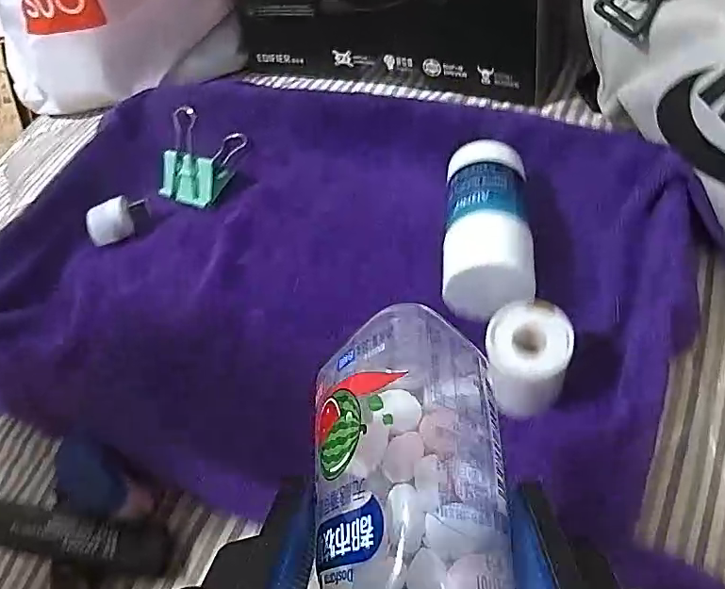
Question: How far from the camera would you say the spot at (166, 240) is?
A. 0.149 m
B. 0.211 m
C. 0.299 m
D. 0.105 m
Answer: C. 0.299 m

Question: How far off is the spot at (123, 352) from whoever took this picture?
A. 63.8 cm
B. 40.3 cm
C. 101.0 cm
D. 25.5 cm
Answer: D. 25.5 cm

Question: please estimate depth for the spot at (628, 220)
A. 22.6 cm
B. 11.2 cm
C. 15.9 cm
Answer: A. 22.6 cm

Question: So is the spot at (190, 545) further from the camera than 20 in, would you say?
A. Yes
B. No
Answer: B. No

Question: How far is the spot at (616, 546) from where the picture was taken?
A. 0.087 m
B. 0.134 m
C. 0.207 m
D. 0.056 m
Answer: B. 0.134 m

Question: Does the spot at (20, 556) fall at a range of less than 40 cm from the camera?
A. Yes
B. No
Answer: A. Yes

